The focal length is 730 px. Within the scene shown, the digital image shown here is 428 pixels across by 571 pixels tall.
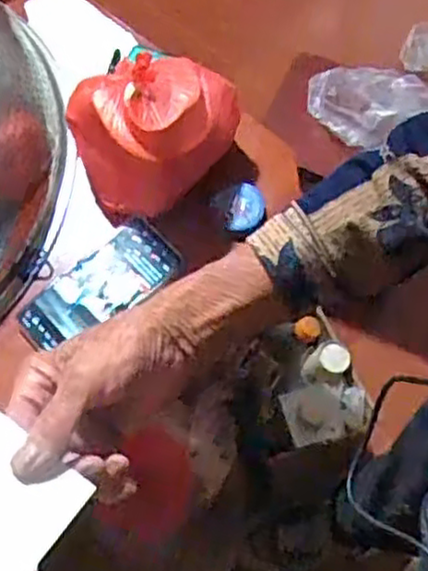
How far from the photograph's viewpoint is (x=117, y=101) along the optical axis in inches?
26.04

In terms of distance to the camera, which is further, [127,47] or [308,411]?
[308,411]

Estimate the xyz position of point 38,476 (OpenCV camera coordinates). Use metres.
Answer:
(-0.088, 0.095, 0.371)

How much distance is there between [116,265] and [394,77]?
60.0 cm

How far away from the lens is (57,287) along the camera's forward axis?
73.3cm

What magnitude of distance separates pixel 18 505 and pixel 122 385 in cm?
7.7

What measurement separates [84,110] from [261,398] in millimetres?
597

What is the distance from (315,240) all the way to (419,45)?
1.355 m

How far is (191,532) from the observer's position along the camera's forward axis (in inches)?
48.47

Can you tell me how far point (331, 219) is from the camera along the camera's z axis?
0.417 metres

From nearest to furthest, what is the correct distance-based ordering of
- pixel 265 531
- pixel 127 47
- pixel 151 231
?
pixel 151 231 < pixel 127 47 < pixel 265 531

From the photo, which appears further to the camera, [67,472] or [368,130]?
[368,130]

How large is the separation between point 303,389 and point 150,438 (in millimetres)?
256

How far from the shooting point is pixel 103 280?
2.410ft

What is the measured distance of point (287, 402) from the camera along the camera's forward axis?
3.623 ft

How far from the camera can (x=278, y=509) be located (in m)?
1.237

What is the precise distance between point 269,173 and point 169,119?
0.195m

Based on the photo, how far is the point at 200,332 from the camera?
41.5cm

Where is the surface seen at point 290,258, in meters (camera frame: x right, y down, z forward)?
(0.043, -0.015, 0.417)

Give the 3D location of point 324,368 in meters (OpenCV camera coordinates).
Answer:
(0.167, 0.125, 1.147)

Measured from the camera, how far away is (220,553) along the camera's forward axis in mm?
1239

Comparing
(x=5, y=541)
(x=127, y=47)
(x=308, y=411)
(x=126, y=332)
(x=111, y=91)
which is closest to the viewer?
(x=5, y=541)

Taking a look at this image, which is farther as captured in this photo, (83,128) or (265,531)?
(265,531)
